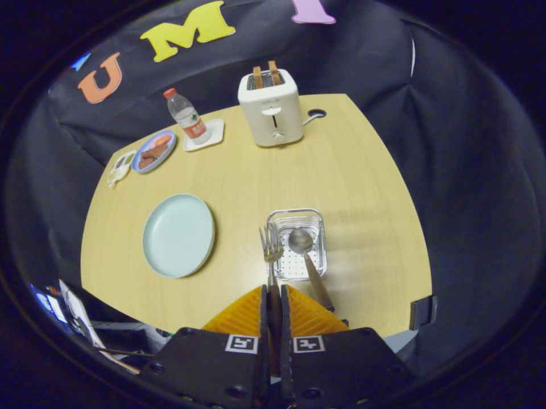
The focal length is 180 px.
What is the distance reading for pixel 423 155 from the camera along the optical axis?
57.9 cm

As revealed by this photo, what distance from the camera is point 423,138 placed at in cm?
53.5

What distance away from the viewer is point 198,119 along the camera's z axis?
432 mm

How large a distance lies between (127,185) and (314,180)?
63.3cm

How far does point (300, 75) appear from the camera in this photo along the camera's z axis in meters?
0.54

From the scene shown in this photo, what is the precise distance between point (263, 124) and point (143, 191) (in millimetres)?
429

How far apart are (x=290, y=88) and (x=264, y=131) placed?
12.9cm

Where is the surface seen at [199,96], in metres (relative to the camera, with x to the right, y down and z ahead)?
(-0.311, -0.524, 0.592)

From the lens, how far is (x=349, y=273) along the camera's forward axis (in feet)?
0.88

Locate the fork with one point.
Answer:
[271,250]

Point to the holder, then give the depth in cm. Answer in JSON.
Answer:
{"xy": [319, 260], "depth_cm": 28.8}

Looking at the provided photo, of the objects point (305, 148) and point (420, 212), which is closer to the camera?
point (305, 148)

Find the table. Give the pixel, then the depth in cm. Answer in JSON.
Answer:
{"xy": [352, 170], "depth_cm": 37.0}

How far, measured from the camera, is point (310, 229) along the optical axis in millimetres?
316

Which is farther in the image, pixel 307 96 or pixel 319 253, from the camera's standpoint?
pixel 307 96

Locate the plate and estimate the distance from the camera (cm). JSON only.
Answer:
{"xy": [178, 234], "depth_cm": 37.1}

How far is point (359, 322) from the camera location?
0.707ft

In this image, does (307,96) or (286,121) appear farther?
(307,96)

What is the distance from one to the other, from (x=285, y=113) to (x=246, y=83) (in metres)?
0.15

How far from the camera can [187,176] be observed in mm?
455

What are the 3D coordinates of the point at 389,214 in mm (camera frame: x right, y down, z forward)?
(228, 21, 307)
